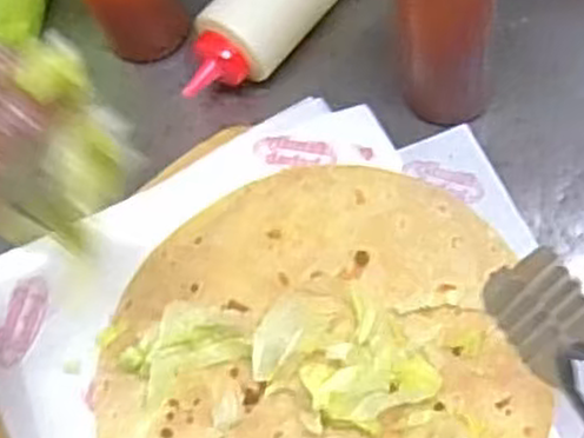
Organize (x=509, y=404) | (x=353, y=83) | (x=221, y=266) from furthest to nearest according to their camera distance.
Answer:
(x=353, y=83), (x=221, y=266), (x=509, y=404)

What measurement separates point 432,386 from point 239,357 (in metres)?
0.109

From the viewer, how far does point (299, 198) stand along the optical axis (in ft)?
1.770

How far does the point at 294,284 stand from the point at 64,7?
0.297 metres

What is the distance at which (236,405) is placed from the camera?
489mm

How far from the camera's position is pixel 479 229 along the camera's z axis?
51.5 centimetres

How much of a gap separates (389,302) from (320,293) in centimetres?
4.0

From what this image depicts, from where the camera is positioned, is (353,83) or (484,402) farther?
(353,83)

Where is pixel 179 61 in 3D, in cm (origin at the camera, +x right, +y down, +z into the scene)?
(-8.0, -11.3, 62.7)

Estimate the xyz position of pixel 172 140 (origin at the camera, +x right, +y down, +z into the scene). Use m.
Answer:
(-0.079, -0.053, 0.588)

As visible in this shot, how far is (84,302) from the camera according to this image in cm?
53.4

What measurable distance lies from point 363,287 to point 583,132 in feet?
0.589

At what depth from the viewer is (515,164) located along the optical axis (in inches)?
21.01

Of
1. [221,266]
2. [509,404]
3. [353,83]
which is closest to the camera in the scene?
[509,404]

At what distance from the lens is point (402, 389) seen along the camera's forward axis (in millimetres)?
475

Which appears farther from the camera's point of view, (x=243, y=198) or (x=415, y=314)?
(x=243, y=198)

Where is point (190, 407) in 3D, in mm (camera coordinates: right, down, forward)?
(-54, 102, 495)

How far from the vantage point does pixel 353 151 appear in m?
0.552

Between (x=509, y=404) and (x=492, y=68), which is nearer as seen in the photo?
(x=509, y=404)

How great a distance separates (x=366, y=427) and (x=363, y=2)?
0.978 feet

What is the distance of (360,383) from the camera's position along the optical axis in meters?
0.463

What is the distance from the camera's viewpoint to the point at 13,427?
51.2 centimetres

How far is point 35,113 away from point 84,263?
0.695ft
